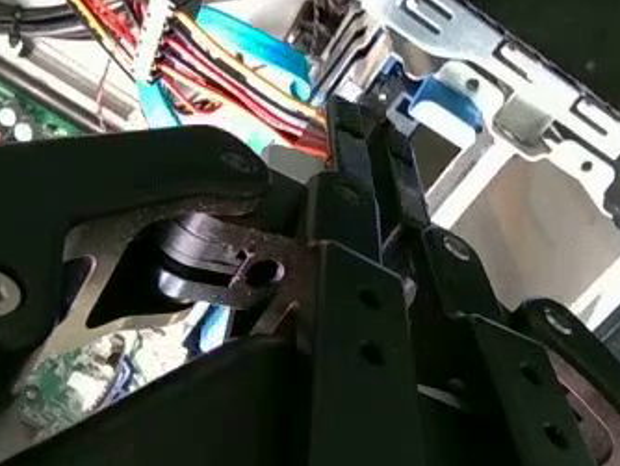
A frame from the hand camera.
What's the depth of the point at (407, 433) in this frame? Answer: around 3.0 inches
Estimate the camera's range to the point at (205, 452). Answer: around 2.8 inches
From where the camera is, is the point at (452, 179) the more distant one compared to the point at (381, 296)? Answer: yes
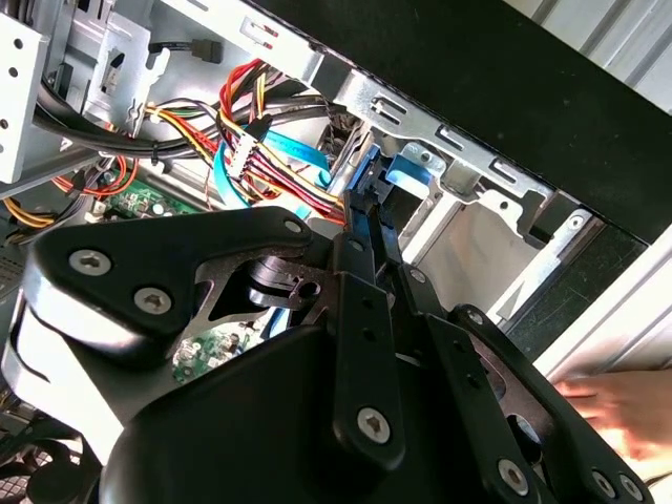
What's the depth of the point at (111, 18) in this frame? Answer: around 8.9 inches
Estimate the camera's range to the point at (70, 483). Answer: around 12.6 inches
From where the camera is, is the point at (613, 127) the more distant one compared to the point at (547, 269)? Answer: no
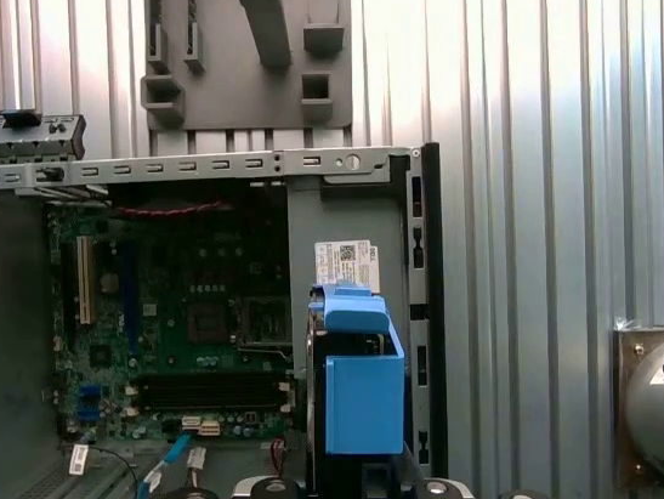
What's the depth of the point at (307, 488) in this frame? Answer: around 4.8 inches
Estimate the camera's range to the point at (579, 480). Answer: around 19.0 inches
